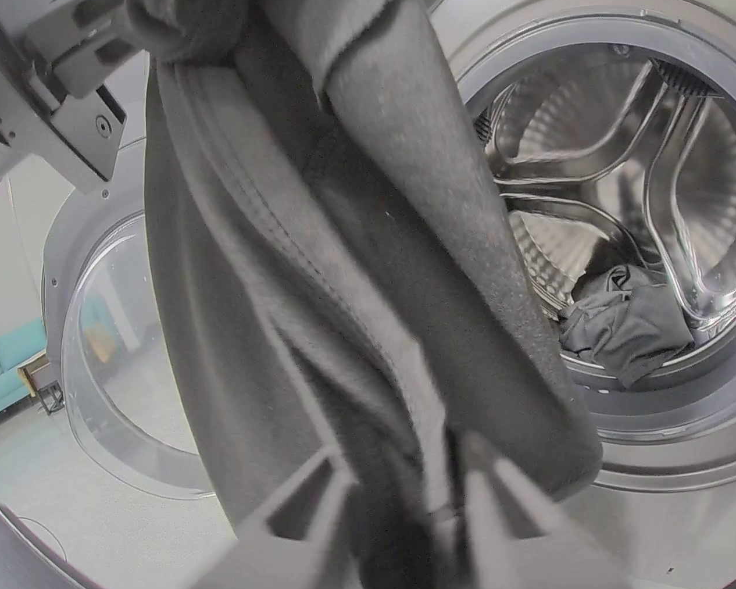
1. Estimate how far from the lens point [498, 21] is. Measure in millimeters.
roughly 142 millimeters
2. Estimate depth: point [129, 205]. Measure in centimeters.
roughly 26.1 centimeters
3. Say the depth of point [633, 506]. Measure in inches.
roughly 7.8 inches
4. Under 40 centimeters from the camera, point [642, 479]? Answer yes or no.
yes
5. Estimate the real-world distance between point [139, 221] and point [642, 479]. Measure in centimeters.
roughly 54.7 centimeters
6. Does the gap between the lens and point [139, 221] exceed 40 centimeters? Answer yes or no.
no
